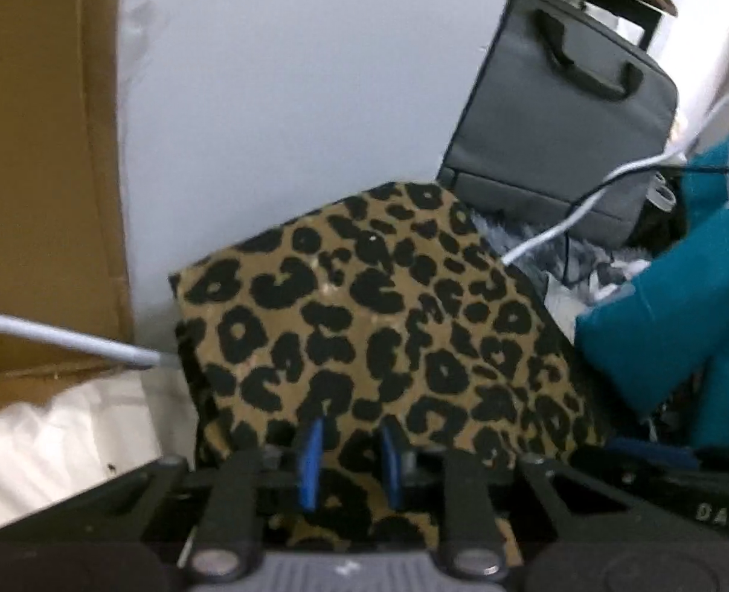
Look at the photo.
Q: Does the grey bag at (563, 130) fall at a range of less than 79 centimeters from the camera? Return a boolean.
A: True
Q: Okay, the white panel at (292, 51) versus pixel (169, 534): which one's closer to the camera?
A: Pixel (169, 534)
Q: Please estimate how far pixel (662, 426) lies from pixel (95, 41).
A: 40.3 centimeters
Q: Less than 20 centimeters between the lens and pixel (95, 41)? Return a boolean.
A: True
